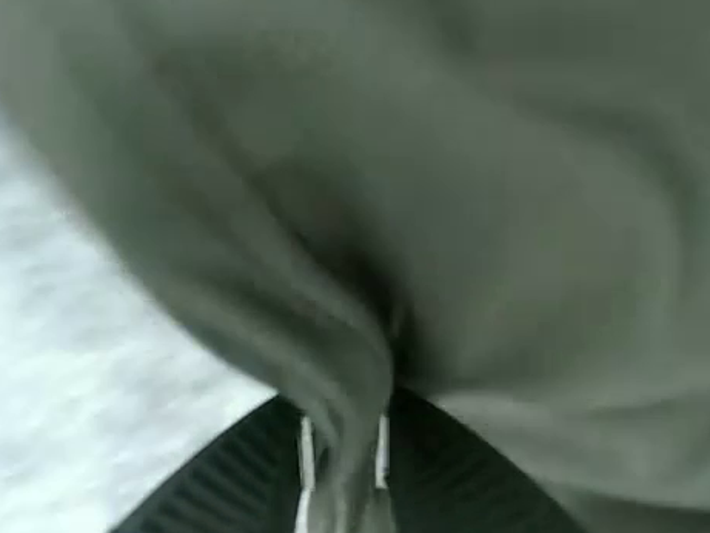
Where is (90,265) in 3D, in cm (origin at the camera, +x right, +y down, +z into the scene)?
(-4.0, 0.0, 10.7)

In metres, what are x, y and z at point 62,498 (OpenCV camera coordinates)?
(-0.055, 0.043, 0.132)

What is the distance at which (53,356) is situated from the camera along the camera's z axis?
116 millimetres

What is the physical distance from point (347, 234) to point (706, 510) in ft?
0.330

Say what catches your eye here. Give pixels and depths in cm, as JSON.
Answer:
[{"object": "olive shirt", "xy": [513, 184], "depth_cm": 10.3}]

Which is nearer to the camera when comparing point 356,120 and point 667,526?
point 356,120

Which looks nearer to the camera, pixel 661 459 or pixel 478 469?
pixel 478 469

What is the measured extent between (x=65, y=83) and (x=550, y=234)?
0.072 meters

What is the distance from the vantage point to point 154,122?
0.094 meters

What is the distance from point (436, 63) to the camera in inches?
3.67

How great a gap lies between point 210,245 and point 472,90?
44mm

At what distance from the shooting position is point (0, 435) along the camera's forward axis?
0.124 meters

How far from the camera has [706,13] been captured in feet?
0.305

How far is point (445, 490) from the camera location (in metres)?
0.097

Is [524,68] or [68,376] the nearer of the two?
[524,68]

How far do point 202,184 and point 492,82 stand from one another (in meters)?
0.043

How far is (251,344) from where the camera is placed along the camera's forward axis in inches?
4.34

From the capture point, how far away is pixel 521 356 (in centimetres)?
11.7
